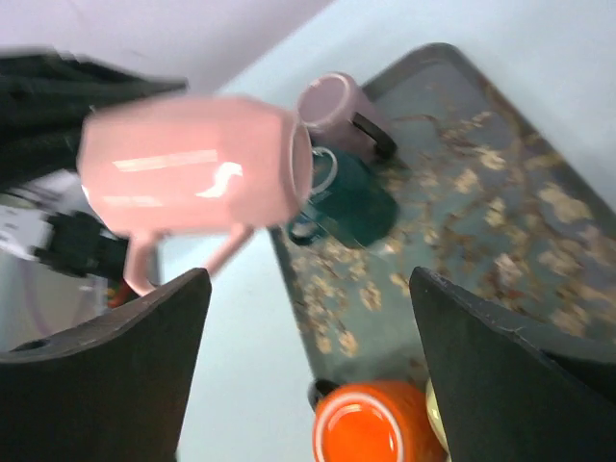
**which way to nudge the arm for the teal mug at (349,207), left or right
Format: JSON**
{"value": "right"}

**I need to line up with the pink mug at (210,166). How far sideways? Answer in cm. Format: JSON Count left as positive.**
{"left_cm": 5.0}

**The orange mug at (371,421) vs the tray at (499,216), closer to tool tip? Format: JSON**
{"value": "orange mug"}

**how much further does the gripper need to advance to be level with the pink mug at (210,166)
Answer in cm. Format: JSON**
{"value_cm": 6.3}

